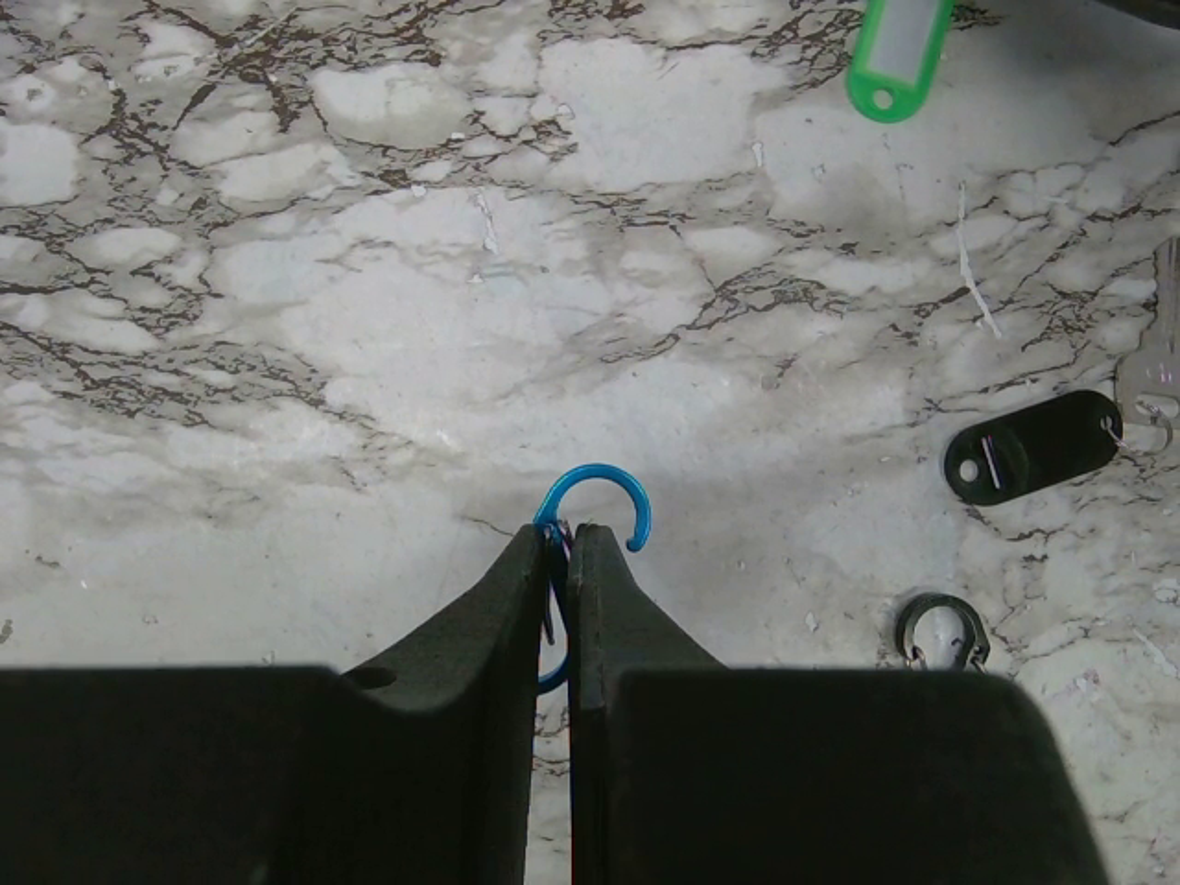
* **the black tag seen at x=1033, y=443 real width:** 2.1 cm
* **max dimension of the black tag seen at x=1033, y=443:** 5.0 cm
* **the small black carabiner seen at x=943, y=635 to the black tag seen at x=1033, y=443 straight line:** 5.6 cm
